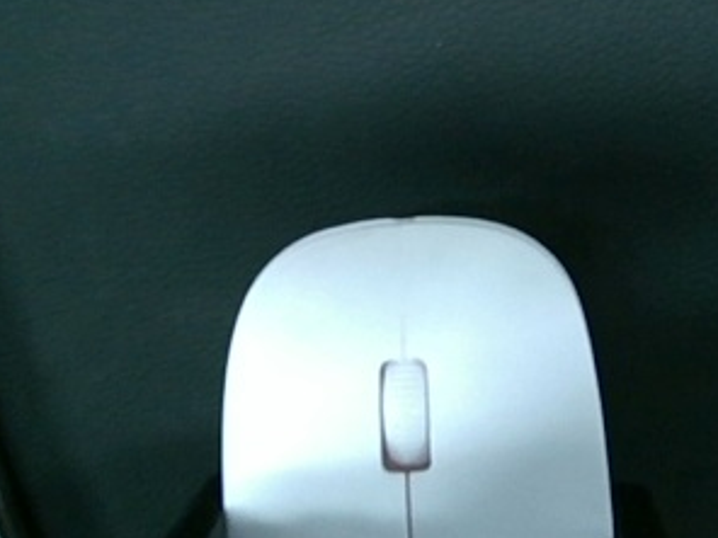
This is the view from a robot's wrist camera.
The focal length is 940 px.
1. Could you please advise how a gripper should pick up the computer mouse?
Hold it gently by its two sides and avoid pressing on the buttons or the scroll wheel.
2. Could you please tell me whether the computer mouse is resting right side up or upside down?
Right side up.
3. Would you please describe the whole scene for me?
A white computer mouse with a scroll wheel sits on a dark, slightly textured surface. The mouse is partly cut off by the bottom edge of the photo, and the rest of the surface around it looks mostly empty.
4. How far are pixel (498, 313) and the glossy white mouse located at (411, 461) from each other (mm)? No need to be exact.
Between pixel (498, 313) and the glossy white mouse located at (411, 461), the distance is 25 millimetres.
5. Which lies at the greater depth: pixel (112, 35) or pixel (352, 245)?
Comparing pixel (112, 35) with pixel (352, 245), the object at greater depth is pixel (112, 35).
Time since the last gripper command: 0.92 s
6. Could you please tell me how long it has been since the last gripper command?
It has been 0.92 seconds since the last gripper command.
